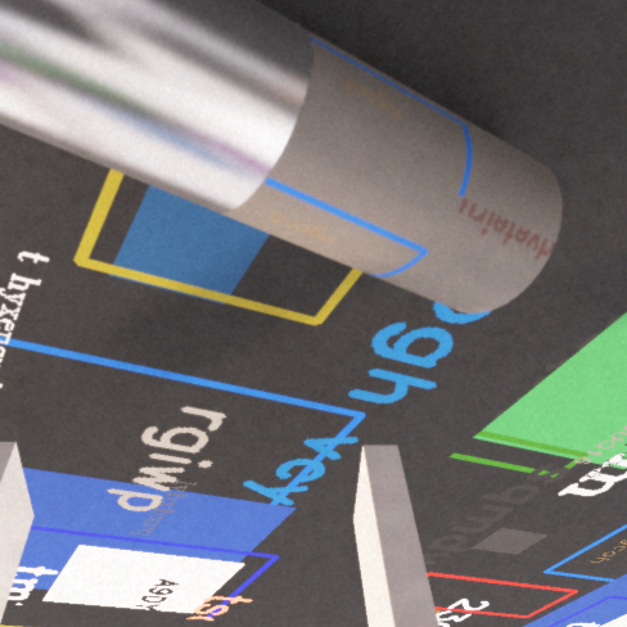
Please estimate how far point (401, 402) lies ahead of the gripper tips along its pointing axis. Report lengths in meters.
0.021
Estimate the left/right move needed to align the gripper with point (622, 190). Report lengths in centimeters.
6.2 to the right
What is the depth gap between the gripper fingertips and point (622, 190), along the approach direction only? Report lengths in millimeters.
11
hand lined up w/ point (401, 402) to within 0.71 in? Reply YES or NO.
NO
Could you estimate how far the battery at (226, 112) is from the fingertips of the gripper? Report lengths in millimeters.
74
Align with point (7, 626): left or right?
left
